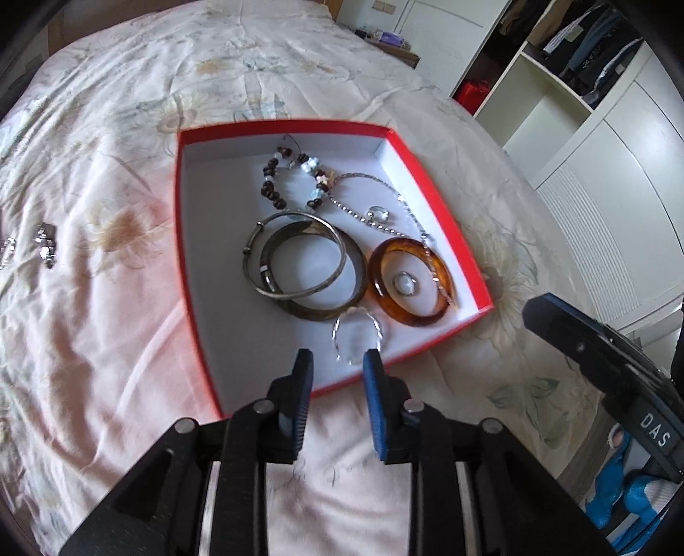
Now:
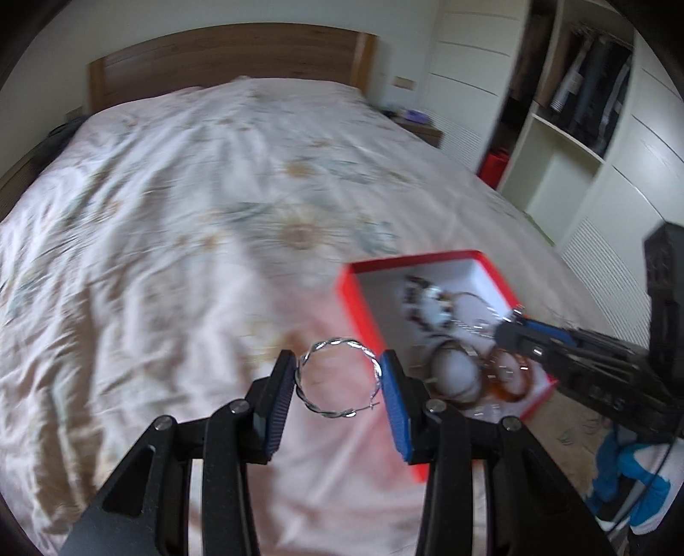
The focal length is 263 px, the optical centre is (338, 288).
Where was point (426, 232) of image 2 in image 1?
[330, 110]
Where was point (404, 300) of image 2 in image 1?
[264, 174]
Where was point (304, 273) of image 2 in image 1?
[164, 155]
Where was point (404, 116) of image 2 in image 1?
[378, 37]
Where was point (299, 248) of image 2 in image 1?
[170, 132]
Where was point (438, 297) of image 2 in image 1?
[317, 173]
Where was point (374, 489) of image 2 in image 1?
[174, 412]
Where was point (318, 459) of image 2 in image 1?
[121, 360]
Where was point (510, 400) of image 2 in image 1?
[407, 322]
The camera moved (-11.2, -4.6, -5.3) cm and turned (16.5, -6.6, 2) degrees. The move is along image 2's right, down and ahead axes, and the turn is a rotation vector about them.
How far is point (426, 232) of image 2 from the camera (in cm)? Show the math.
Match in image 1: (330, 110)
Lens distortion: too large to triangulate
Depth by eye ≈ 36.7 cm
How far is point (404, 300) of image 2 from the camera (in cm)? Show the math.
Match in image 1: (264, 174)
Lens distortion: too large to triangulate
Depth by eye ≈ 27.6 cm
